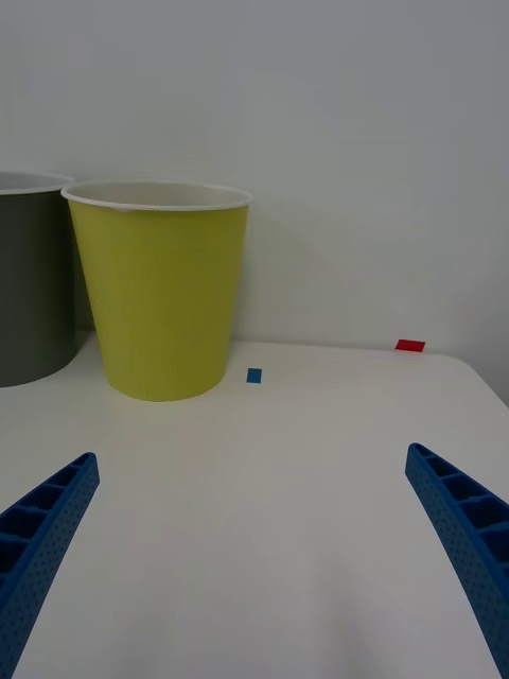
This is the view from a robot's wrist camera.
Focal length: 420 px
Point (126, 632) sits 27 cm from the camera.
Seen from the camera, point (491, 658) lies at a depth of 27 cm.
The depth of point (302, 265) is 61 cm.
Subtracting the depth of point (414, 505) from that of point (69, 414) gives 9 cm.
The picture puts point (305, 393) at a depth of 54 cm.
